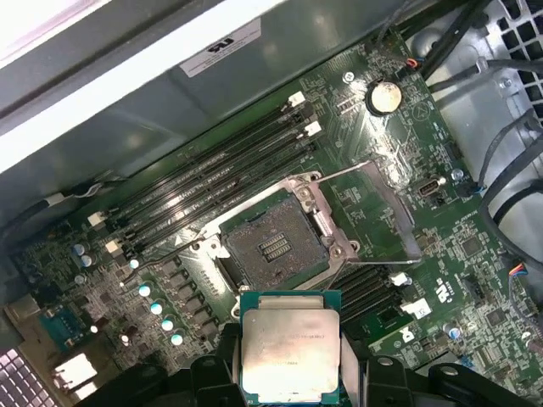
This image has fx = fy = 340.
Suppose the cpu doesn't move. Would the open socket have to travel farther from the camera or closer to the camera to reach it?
closer

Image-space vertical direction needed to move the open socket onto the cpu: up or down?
down

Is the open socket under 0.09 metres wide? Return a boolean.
true

